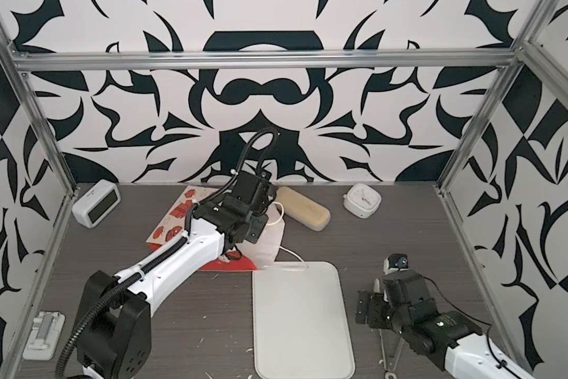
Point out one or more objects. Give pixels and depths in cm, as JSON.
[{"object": "small white lidded container", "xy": [362, 200], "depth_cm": 114.8}, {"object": "white digital alarm clock", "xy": [99, 201], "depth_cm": 109.5}]
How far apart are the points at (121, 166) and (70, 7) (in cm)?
46.2
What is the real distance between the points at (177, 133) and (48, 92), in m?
0.349
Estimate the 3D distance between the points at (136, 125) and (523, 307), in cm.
109.2
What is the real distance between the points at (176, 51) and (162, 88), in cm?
11.0
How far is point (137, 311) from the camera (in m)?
0.477
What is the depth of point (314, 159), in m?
1.215
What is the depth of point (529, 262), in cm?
91.9
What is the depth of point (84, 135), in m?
1.139
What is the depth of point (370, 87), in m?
1.032
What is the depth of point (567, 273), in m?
0.803
